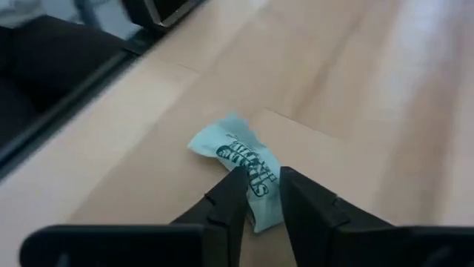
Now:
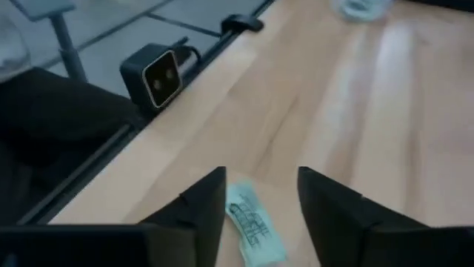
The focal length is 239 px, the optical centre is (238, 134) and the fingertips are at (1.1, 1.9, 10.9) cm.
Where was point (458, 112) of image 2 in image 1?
out of view
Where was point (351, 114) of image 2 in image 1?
[440, 34]
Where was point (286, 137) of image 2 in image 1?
[344, 66]
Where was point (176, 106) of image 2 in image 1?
[186, 29]
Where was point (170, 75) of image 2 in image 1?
out of view
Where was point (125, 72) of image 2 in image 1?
out of view
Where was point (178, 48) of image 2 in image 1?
out of view
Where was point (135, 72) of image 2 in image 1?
out of view
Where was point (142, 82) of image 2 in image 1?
out of view
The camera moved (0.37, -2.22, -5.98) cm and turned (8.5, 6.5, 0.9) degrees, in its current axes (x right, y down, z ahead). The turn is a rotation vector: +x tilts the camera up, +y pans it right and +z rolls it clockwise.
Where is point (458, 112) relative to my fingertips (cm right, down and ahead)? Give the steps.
In image 1: out of view, so can't triangulate
Estimated depth ≈ 24.2 cm
Right of the camera ≈ 22.6 cm
Down from the camera ≈ -2.2 cm
From the fingertips = (right, down, depth) - fingertips = (22.6, -2.2, 24.2) - (1.1, 1.9, 10.9) = (21.5, -4.1, 13.3) cm
Between the fingers? no
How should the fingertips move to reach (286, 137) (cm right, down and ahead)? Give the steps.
In image 1: (344, 66)
Lens distortion: small
With the camera's turn undone = (344, 66) rotated by (-8.5, -6.5, -0.9) degrees = (310, 104)
Shift in y = 104 - 137 = -33 px
Pixels from centre = 104 - 134 = -30 px
Depth = (focal length × move down - pixels from centre × move ahead) / shift = (239 × (-2.22) - (-30) × (-5.98)) / (-33) = (-530.58 - 179.4) / (-33) = -709.98 / (-33) = 21.5 cm
Right of the camera = (x - centre x) × depth / focal length = (286 - 238) × 21.5 / 239 = 4.3 cm
Down from the camera = (y - centre y) × depth / focal length = (137 - 134) × 21.5 / 239 = 0.3 cm
From the fingertips = (right, down, depth) - fingertips = (4.3, 0.3, 21.5) - (1.1, 1.9, 10.9) = (3.2, -1.6, 10.6) cm
Between the fingers? no
